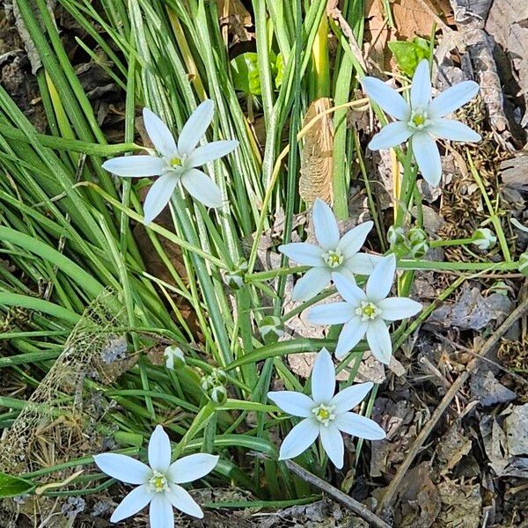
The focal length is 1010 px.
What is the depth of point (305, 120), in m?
0.371
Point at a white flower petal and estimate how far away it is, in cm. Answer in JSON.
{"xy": [135, 165], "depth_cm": 29.4}
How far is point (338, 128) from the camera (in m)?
0.368
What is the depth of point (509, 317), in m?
0.359
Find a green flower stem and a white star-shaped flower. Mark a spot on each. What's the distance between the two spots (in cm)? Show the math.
Green flower stem: at (458, 266), depth ≈ 28.1 cm
White star-shaped flower: at (175, 161), depth ≈ 29.1 cm
Gap in the image plane ≈ 8.5 cm
Depth gap = 29.1 - 28.1 = 1.0 cm
Distance = √(gap in the image plane² + depth gap²) = √(8.5² + 1.0²) = 8.6 cm
